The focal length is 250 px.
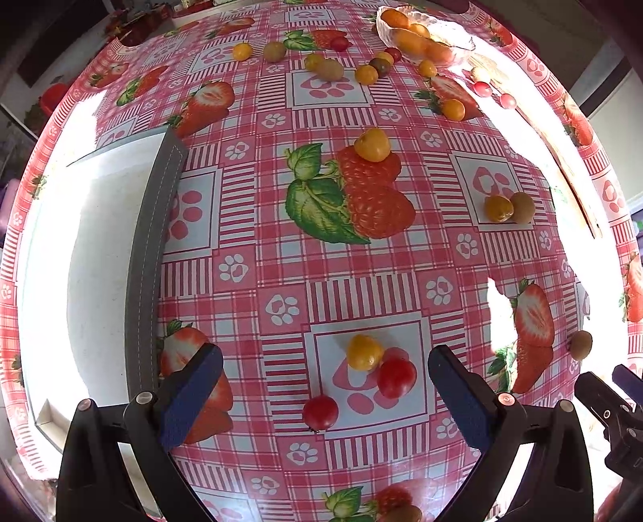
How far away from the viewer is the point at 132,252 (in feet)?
0.363

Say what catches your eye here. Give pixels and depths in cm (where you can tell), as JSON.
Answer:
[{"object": "yellow tomato", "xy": [363, 352], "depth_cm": 12.4}, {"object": "glass bowl", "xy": [454, 38]}, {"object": "yellow fruit", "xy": [372, 145], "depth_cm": 14.4}, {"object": "smaller red tomato", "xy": [320, 411], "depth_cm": 11.7}]

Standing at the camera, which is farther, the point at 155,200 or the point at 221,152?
the point at 221,152

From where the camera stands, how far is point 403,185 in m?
0.158

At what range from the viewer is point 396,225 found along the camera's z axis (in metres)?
0.152

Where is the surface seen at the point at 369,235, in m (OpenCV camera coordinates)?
(0.028, -0.024, 0.151)

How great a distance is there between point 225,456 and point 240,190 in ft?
0.596

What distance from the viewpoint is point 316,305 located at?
14.2 cm

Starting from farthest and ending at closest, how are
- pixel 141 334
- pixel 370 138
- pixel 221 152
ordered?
1. pixel 221 152
2. pixel 370 138
3. pixel 141 334

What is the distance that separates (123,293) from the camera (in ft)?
0.453

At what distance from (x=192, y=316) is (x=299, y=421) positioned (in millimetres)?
92

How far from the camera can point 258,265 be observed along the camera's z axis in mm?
147

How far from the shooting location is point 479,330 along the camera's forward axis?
0.455 feet

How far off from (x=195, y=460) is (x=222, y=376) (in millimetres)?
76

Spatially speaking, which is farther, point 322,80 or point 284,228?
point 322,80

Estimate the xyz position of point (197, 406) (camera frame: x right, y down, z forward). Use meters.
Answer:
(-0.049, 0.052, 0.078)

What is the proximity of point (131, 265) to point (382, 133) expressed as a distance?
0.579 ft

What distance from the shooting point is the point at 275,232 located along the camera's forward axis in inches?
5.94
